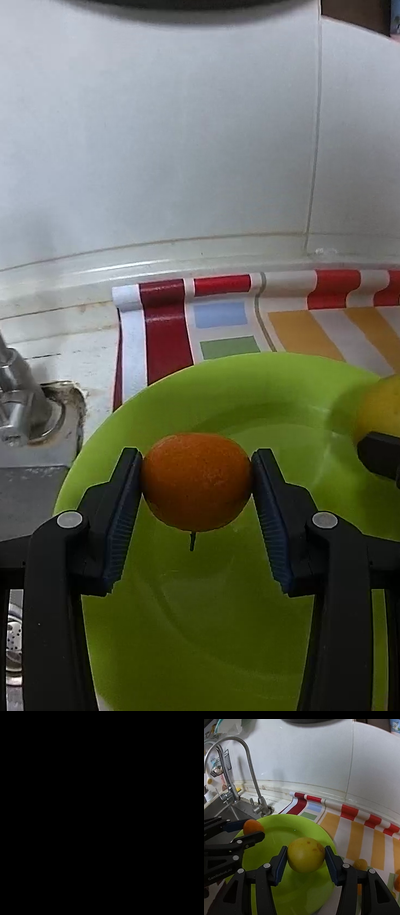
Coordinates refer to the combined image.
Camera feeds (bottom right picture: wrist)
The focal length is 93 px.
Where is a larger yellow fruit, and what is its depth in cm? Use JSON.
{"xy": [306, 855], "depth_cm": 9.1}
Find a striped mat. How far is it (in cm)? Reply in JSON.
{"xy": [365, 836], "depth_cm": 18.6}
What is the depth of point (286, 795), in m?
0.296
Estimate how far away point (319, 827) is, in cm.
18.8
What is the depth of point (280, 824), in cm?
20.5
